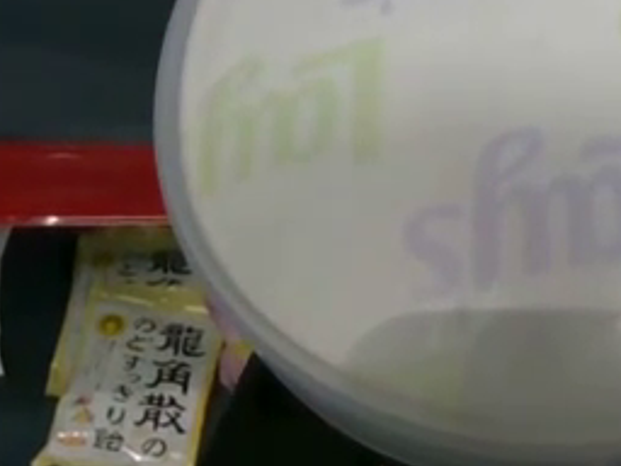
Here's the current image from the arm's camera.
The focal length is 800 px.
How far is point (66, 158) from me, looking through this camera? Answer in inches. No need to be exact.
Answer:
About 15in.
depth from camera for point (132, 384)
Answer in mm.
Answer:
About 730mm.
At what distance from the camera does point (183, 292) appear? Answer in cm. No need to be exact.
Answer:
About 79cm.
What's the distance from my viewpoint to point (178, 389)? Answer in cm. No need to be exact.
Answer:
About 73cm.
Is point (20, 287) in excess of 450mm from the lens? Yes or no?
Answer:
Yes.
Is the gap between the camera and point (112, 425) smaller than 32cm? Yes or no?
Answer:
No.
